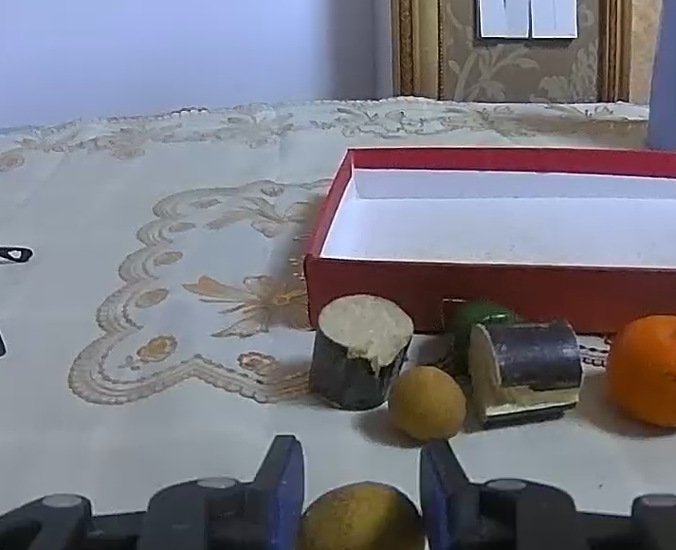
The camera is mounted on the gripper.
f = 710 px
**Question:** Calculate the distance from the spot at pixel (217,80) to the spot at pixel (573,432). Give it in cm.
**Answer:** They're about 93.3 cm apart.

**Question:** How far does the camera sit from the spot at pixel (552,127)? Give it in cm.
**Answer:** Around 67.5 cm.

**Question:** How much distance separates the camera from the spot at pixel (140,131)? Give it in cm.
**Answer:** Depth: 71.5 cm.

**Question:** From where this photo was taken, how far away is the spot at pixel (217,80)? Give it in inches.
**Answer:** Approximately 41.6 in.

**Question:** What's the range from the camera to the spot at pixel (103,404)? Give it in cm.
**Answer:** The spot at pixel (103,404) sits about 26.4 cm away.

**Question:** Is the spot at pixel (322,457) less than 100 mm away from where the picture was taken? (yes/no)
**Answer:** no

